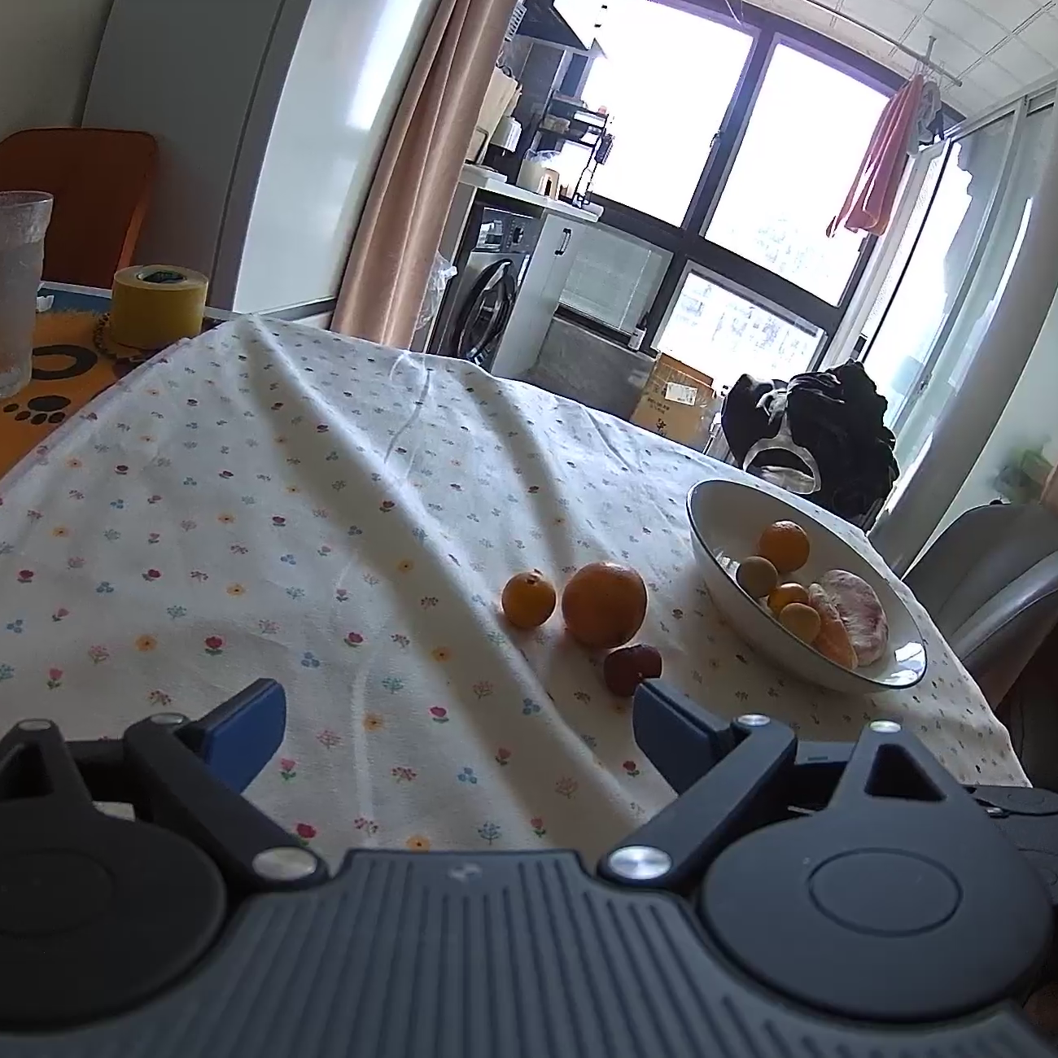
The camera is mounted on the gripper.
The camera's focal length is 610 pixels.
Is the large orange at pixel 606,601 supposed to come closer to the camera or go farther from the camera to get to the white plate at pixel 728,512?
A) farther
B) closer
A
Would the large orange at pixel 606,601 be too wide for fingers opened to 2 cm?
A) Yes
B) No
A
Which direction, right or left, gets the small orange at pixel 530,596 over to the white plate at pixel 728,512?
A) left
B) right
B
Relative to the large orange at pixel 606,601, how far left/right, up/down and forward/back is the small orange at pixel 530,596, using the camera's directions?
A) 3 cm left, 0 cm up, 1 cm forward
B) 3 cm right, 0 cm up, 1 cm forward
A
